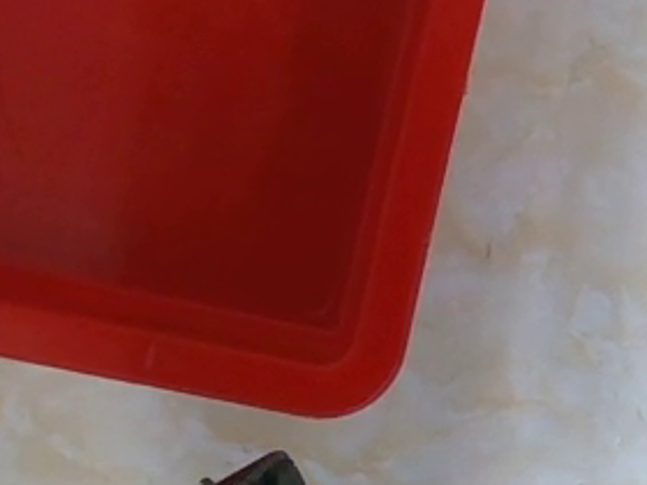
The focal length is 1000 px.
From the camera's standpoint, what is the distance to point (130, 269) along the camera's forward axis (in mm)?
335

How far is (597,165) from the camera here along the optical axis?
0.327 meters

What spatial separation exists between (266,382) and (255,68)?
0.122m

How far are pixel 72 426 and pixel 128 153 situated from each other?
3.37 inches

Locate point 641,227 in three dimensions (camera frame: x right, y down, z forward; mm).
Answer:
(105, -6, 324)

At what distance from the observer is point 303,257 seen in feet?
1.082

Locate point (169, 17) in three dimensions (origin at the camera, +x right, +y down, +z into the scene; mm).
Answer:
(-44, -68, 340)

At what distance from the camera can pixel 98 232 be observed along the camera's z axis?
0.337 m

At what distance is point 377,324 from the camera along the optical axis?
0.253m

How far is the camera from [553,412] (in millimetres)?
322

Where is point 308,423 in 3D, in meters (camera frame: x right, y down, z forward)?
(-0.004, 0.058, 0.328)

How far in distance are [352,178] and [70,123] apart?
0.085 m

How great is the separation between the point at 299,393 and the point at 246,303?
81 mm

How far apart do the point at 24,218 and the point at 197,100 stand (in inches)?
2.47

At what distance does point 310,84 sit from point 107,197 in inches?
2.80

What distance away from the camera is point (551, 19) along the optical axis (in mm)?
332

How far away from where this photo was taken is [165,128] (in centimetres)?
33.8

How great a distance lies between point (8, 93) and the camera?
0.342 m
